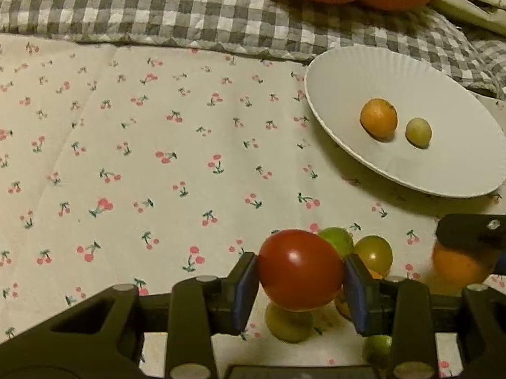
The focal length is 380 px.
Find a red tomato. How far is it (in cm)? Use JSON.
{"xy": [301, 270], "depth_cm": 14.3}
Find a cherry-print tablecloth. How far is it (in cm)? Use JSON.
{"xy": [102, 161], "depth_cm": 26.3}
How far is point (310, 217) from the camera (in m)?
0.275
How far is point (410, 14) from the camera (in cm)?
48.6
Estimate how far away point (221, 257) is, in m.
0.235
